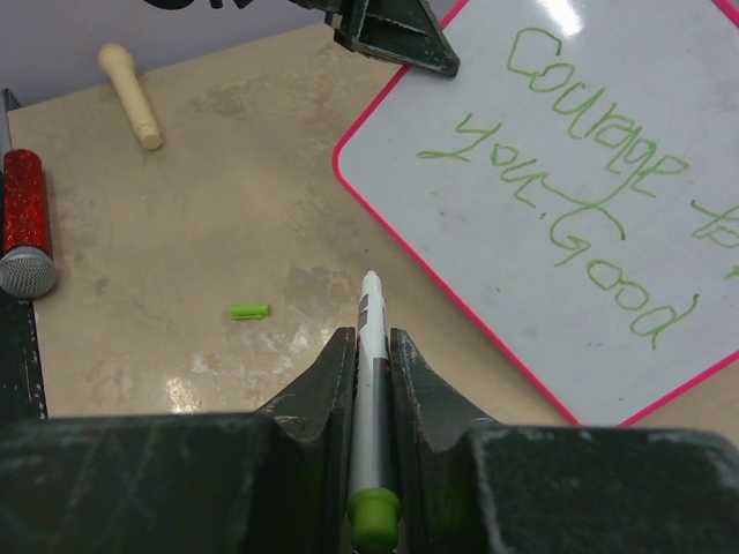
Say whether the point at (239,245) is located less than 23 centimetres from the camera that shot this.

no

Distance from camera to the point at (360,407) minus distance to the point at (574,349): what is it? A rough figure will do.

-28 centimetres

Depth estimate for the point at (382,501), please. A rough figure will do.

8 centimetres

